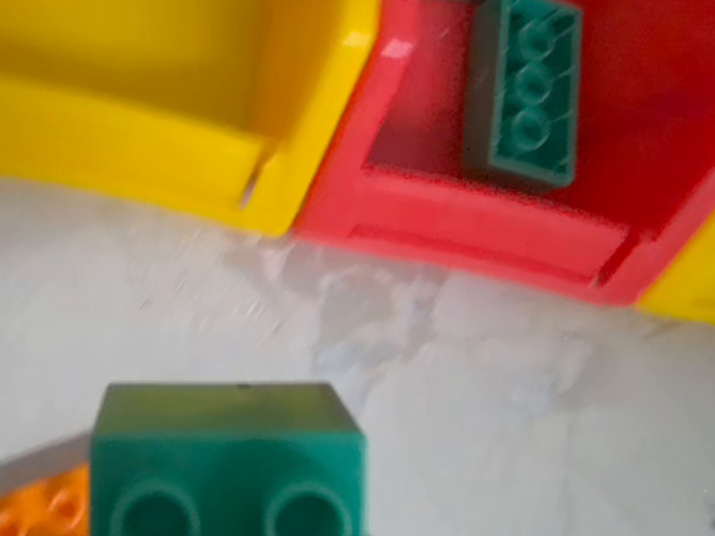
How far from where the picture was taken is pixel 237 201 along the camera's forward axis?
0.672 feet

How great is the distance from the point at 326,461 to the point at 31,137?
5.36 inches

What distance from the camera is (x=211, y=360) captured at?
0.232 m

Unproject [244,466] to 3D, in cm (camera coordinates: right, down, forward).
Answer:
(-1.3, 2.0, 8.2)

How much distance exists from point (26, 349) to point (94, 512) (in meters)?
0.148

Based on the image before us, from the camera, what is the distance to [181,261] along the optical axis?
0.756 feet

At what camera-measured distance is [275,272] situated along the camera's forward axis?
24.4 cm

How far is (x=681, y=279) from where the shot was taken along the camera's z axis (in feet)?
0.848

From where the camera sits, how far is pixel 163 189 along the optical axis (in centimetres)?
19.7

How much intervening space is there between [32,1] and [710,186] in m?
0.216

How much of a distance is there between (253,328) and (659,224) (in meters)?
0.131

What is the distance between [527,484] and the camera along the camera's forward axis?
0.277 metres

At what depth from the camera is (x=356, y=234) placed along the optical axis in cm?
22.2

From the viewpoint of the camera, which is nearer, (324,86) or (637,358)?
(324,86)

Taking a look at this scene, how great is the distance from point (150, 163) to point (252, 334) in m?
0.070

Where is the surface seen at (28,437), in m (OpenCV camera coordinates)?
(-0.099, 0.047, 0.206)

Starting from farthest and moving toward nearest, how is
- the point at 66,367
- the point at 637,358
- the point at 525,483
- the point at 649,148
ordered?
the point at 637,358
the point at 525,483
the point at 649,148
the point at 66,367

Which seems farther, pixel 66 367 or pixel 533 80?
pixel 533 80

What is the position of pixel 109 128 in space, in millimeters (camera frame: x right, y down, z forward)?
(-68, -35, 183)

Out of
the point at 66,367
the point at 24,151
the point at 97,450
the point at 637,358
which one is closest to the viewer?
the point at 97,450

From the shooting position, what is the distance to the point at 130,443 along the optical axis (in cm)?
7.9

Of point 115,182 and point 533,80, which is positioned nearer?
point 115,182

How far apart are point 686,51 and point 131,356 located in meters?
0.196
